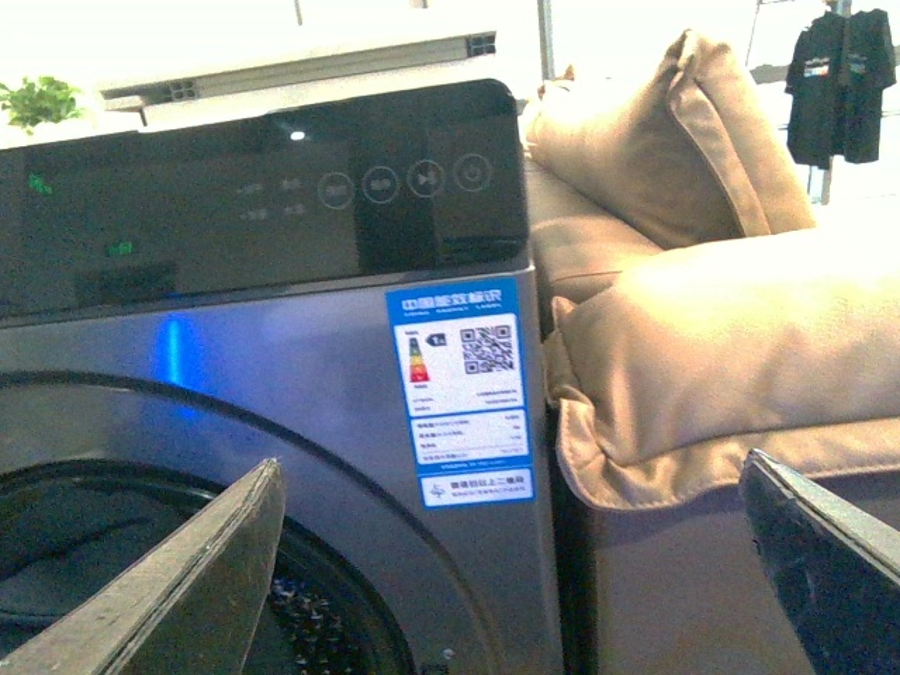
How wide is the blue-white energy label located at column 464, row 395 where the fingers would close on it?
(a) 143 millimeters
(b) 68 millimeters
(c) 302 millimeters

b

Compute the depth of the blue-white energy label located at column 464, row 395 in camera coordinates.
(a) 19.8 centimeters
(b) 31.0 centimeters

b

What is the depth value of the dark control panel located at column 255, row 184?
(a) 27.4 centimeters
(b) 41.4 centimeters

a

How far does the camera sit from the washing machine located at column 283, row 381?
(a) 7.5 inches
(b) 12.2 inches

b

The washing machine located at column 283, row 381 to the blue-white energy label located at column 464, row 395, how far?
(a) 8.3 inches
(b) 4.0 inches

b

